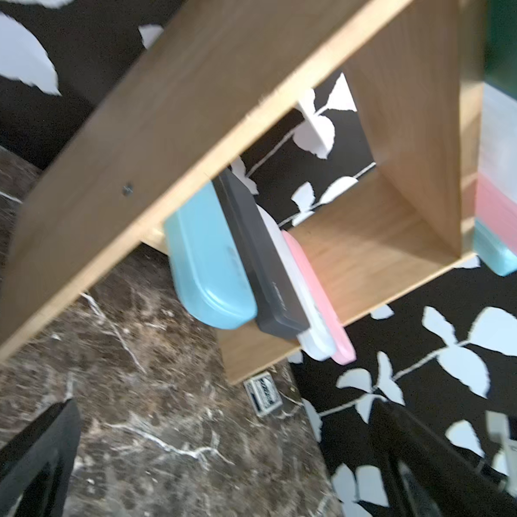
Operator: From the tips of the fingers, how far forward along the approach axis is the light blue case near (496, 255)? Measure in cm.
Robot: ~22.5 centimetres.
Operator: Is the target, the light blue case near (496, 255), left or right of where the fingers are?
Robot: Right.
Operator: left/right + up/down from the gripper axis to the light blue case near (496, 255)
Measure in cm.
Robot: 30.0 centimetres to the right / 6.3 centimetres down.
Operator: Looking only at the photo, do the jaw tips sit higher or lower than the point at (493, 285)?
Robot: Lower.
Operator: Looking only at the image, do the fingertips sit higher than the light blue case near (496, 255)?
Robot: No.
